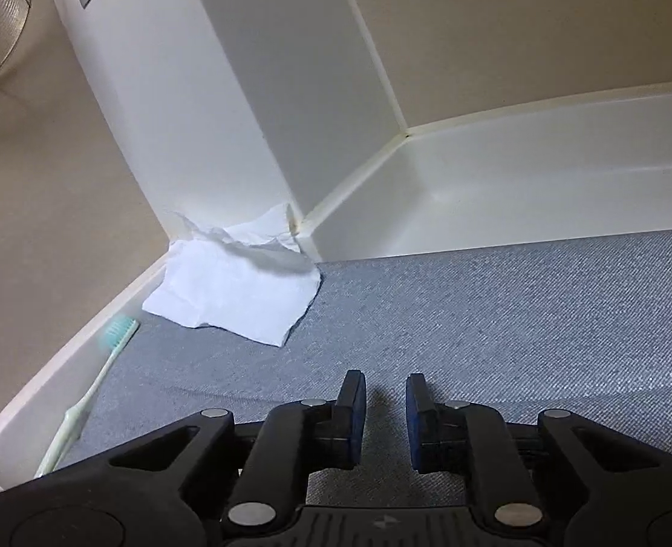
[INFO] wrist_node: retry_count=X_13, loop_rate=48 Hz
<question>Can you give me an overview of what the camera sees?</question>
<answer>A black two-fingered gripper reaches over a grey textured floor bordered by white edging and beige walls. A white tissue lies near the base of a white column, and a toothbrush leans at the left edge.</answer>
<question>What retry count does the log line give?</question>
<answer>The log line gives a retry count of X_13.</answer>
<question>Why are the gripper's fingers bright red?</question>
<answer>They aren't red; they're black.</answer>
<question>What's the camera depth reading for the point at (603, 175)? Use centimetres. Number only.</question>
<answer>27.8</answer>
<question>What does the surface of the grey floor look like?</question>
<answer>It has a fine, speckled texture that looks like woven fabric.</answer>
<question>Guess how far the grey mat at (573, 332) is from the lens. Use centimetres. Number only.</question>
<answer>15.7</answer>
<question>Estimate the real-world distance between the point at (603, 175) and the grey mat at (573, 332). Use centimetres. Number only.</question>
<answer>18.3</answer>
